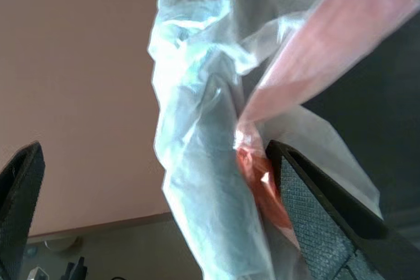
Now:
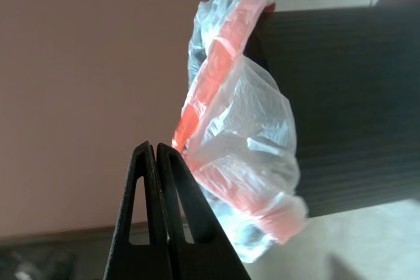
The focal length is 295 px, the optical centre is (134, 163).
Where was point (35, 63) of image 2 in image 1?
[23, 50]
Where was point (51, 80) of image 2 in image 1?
[45, 67]
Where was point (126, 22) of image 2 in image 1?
out of view
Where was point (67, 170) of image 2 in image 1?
[81, 164]
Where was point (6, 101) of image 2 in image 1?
[2, 98]
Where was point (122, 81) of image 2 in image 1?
[125, 54]
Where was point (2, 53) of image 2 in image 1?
out of view
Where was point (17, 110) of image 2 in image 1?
[16, 106]
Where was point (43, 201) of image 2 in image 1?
[61, 199]
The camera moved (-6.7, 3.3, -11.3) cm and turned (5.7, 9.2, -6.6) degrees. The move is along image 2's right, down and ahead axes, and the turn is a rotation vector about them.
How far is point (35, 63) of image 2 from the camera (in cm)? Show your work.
Match in image 1: (23, 50)
Lens distortion: small
Corrected for the turn = (23, 50) rotated by (-5.7, -9.2, 6.6) degrees = (-17, 61)
Shift in x = -17 - 35 = -52 px
Pixels from centre = -17 - 134 = -151 px
Depth = (focal length * move right - pixels from centre * move ahead) / shift = (295 * (-6.7) - (-151) * (-11.3)) / (-52) = (-1976.5 - 1706.3) / (-52) = -3682.8 / (-52) = 70.8 cm
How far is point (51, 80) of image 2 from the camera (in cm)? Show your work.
Match in image 1: (45, 67)
Lens distortion: small
Corrected for the turn = (45, 67) rotated by (-5.7, -9.2, 6.6) degrees = (5, 81)
Shift in x = 5 - 51 = -46 px
Pixels from centre = 5 - 134 = -129 px
Depth = (focal length * move right - pixels from centre * move ahead) / shift = (295 * (-6.7) - (-129) * (-11.3)) / (-46) = (-1976.5 - 1457.7) / (-46) = -3434.2 / (-46) = 74.7 cm
